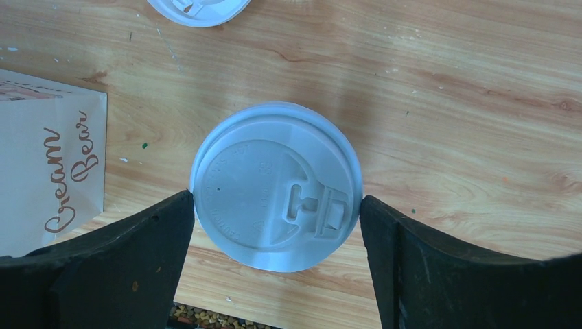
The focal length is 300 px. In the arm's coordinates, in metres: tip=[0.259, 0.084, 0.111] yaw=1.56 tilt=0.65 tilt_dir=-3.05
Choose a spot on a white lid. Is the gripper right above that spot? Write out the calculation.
White lid: pixel (275, 176)
Going straight down, the gripper lands at: (276, 198)
Error right in the picture ~ 0.002 m
Error up in the picture ~ 0.015 m
Picture right, in the arm's axes = (cos(yaw), sin(yaw)) = (cos(1.56), sin(1.56)) = (0.011, 1.000)
Picture up, in the arm's axes = (-sin(yaw), cos(yaw)) = (-1.000, 0.011)
Move = error right * picture right + error up * picture up = 0.002 * (0.011, 1.000) + 0.015 * (-1.000, 0.011) = (-0.015, 0.002) m
New position = tip + move = (0.259, 0.084) + (-0.015, 0.002) = (0.244, 0.086) m
Distance to move = sqrt((-0.015)**2 + 0.002**2) = 0.015 m
Lined up (within 0.02 m)? 0.015 < 0.02, so yes
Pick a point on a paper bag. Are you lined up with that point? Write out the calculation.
Paper bag: pixel (53, 112)
Going straight down, the gripper lands at: (276, 198)
Error right in the picture ~ -0.155 m
Error up in the picture ~ 0.041 m
Picture right, in the arm's axes = (cos(yaw), sin(yaw)) = (cos(1.56), sin(1.56)) = (0.011, 1.000)
Picture up, in the arm's axes = (-sin(yaw), cos(yaw)) = (-1.000, 0.011)
Move = error right * picture right + error up * picture up = -0.155 * (0.011, 1.000) + 0.041 * (-1.000, 0.011) = (-0.043, -0.155) m
New position = tip + move = (0.259, 0.084) + (-0.043, -0.155) = (0.216, -0.071) m
Distance to move = sqrt((-0.043)**2 + (-0.155)**2) = 0.161 m
Lined up (within 0.02 m)? 0.161 >= 0.02, so no
